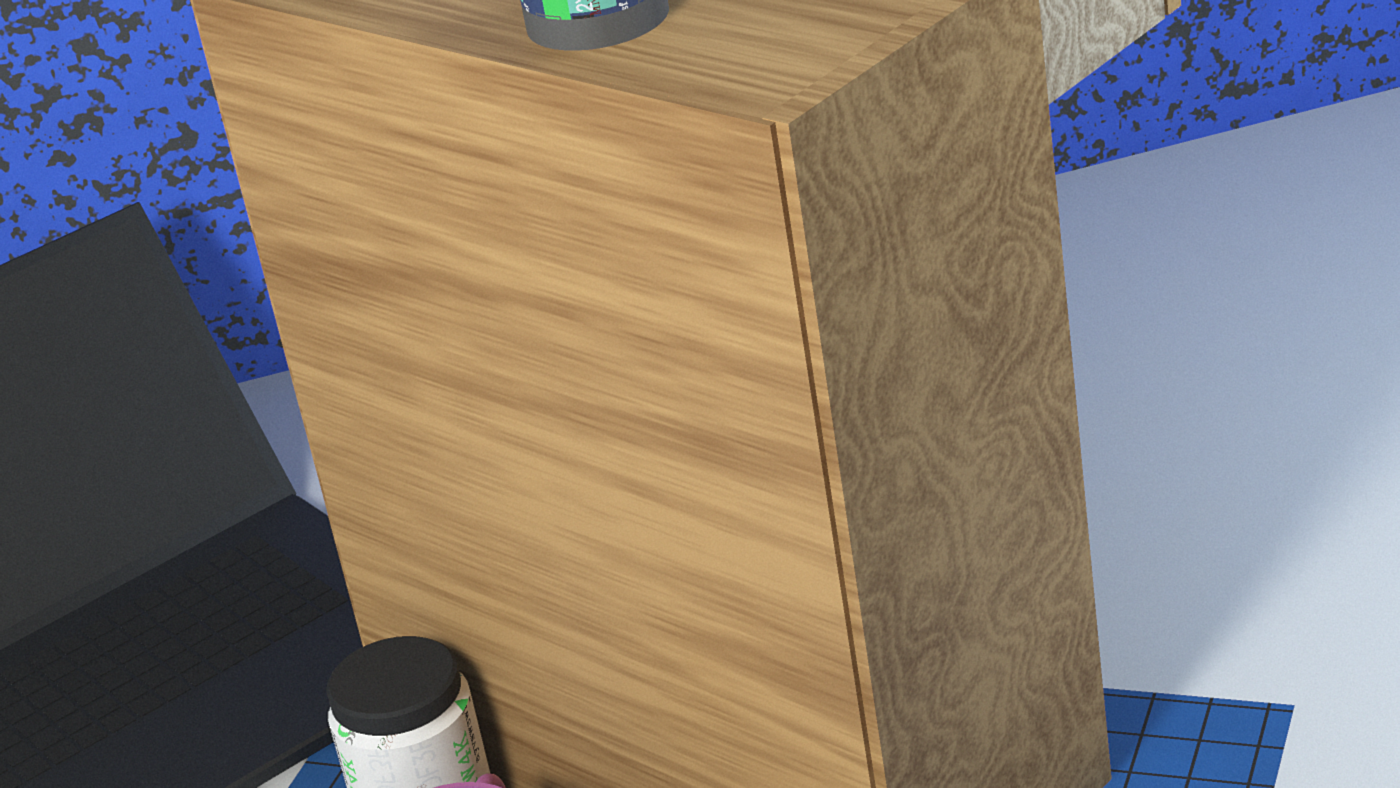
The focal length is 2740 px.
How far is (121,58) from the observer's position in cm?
183.8

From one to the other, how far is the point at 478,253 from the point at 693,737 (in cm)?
27.2

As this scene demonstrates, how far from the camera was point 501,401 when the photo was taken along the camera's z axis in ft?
4.39

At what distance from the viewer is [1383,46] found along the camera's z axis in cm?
207.4

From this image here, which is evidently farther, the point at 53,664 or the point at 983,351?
the point at 53,664

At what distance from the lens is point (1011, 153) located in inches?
49.00

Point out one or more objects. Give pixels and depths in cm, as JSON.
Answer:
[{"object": "jar", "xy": [404, 717], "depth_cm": 142.6}]

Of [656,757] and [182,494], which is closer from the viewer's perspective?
[656,757]

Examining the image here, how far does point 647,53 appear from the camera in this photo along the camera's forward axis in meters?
1.20

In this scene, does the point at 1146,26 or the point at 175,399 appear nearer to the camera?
the point at 1146,26

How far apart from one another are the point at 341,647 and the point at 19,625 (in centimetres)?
21.9

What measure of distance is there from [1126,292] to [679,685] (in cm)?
65.3

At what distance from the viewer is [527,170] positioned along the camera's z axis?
1.24m

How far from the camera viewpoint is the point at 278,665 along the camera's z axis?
164.9 cm

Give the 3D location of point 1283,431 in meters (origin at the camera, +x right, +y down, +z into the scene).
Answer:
(0.367, 0.024, 1.722)

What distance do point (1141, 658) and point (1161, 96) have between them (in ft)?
2.06

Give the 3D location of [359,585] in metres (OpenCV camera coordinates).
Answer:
(-0.188, 0.106, 1.517)

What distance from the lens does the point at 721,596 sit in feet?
4.26
